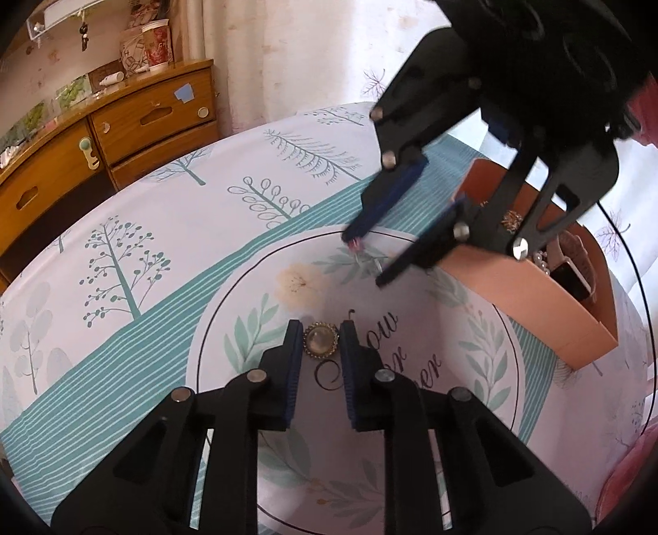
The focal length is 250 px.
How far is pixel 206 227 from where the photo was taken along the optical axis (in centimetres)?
17.8

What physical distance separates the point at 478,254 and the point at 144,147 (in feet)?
2.511

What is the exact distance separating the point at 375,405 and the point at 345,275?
3.83 inches

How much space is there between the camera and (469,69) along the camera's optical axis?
0.074 m

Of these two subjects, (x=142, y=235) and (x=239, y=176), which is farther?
(x=239, y=176)

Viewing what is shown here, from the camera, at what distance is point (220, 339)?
0.126 meters

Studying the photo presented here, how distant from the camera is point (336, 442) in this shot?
97 millimetres

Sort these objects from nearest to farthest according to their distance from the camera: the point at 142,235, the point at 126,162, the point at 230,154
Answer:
the point at 142,235, the point at 230,154, the point at 126,162

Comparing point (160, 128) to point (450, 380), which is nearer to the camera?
point (450, 380)

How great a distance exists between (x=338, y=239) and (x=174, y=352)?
0.129 metres

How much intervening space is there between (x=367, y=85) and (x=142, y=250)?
1.494ft

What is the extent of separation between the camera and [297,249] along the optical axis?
0.169 metres

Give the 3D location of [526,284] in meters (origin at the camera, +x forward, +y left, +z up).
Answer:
(0.123, -0.130, -0.015)

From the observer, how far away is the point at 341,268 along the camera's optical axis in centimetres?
16.2

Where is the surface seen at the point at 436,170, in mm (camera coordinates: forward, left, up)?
(257, -130, 103)

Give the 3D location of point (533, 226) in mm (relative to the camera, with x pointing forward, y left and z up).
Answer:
(79, -89, 14)

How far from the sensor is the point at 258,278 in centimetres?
15.3

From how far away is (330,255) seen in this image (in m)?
0.167

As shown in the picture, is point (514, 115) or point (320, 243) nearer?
point (514, 115)

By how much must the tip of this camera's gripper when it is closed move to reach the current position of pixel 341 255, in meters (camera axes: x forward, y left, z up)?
(0.038, -0.012, 0.038)

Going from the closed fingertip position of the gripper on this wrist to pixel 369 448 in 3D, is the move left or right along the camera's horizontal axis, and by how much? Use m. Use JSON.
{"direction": "right", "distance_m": 0.023}

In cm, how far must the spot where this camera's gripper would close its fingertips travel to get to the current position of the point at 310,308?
1.6

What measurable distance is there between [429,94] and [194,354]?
0.179 m

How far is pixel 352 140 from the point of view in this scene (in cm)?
28.6

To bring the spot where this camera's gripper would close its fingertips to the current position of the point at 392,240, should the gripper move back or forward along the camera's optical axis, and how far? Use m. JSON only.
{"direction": "forward", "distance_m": 0.048}

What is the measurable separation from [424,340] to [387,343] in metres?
0.023

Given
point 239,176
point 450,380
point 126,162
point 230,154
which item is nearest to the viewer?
point 450,380
